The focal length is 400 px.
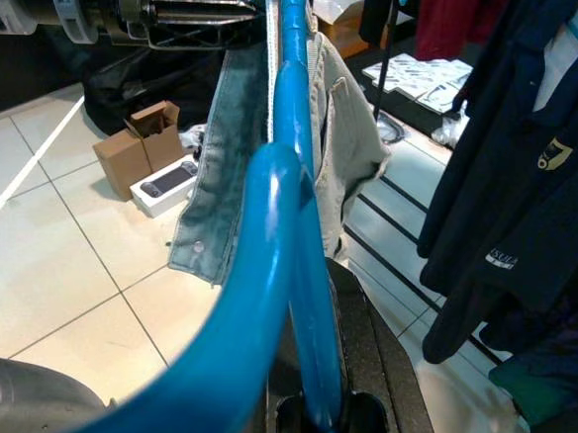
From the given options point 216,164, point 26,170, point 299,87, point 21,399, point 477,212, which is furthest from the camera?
point 26,170

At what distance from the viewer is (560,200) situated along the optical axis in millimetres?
404

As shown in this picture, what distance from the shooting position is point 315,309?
7.1 cm

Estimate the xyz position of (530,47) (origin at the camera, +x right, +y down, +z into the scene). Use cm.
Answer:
(31.1, -21.7, 51.4)

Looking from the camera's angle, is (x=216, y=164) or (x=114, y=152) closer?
(x=216, y=164)

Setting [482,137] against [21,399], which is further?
[482,137]

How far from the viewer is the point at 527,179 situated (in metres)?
0.490

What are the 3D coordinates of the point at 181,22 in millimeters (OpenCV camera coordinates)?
(-59, -106, 216)

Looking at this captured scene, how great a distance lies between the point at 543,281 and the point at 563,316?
0.170m

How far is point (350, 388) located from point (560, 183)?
48.1 centimetres

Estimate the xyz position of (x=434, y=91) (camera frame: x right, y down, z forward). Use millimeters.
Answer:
(635, -545, 1739)

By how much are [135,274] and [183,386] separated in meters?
1.212

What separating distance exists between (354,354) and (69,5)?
0.237 metres

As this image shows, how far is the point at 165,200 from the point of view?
131.3 centimetres

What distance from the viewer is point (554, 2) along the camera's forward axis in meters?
0.479

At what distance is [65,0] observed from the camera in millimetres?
213

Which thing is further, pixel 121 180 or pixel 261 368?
pixel 121 180

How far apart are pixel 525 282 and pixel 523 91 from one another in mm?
250

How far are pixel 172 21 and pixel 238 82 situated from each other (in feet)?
0.154

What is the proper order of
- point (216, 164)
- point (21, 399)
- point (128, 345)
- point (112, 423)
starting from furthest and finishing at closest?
1. point (128, 345)
2. point (21, 399)
3. point (216, 164)
4. point (112, 423)

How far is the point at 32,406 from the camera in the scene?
17.00 inches

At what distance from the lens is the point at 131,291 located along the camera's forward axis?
1147 mm

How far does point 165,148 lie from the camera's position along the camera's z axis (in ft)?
4.447
